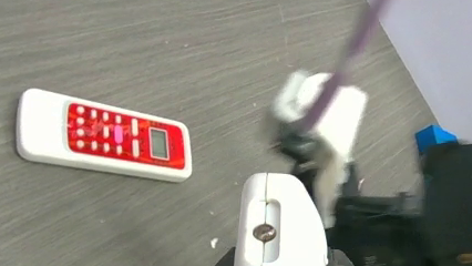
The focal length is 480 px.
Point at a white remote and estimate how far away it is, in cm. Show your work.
Position in the image: (83, 134)
Edges: (17, 122), (190, 149)
Size in the image = √((190 - 17)² + (149 - 122)²) = 175 px
Real size ≈ 13.3 cm
Depth = focal length · real size / size in the image = 480 · 13.3 / 175 = 36.5 cm
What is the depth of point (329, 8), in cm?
69.9
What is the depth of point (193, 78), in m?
0.47
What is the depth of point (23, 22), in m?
0.38
